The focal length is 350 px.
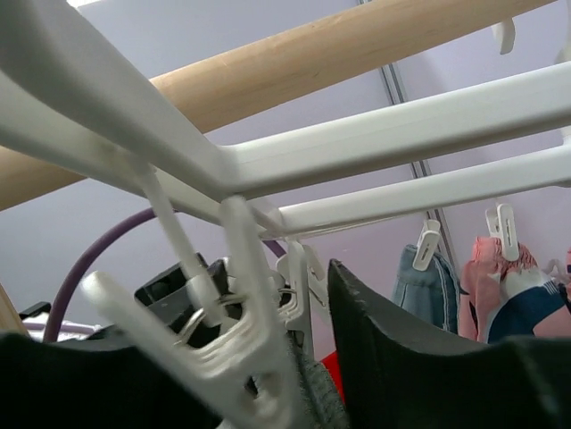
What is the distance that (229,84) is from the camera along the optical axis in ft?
0.46

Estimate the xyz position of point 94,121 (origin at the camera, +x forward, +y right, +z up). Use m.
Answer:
(0.048, -0.027, 0.013)

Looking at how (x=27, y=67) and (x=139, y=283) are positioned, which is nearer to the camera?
(x=27, y=67)

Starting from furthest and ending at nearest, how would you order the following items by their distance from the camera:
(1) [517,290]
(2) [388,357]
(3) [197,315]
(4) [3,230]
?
(4) [3,230] → (1) [517,290] → (3) [197,315] → (2) [388,357]

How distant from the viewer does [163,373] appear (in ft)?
0.21

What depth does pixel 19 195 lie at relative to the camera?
0.456 feet

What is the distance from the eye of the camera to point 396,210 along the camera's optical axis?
6.22 inches

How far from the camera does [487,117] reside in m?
0.08

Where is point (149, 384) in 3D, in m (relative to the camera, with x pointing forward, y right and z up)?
(0.060, -0.024, -0.029)

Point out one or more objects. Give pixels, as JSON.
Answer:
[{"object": "dangling clip", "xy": [235, 349]}, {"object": "white hanger", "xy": [402, 126]}]

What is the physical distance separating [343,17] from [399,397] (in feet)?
0.47

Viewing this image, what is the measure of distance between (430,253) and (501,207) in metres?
0.07

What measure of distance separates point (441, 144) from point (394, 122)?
12 millimetres

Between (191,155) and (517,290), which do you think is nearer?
(191,155)

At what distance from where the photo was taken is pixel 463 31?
164mm

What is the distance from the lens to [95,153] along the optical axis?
0.206 ft

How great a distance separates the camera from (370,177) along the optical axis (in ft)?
2.63
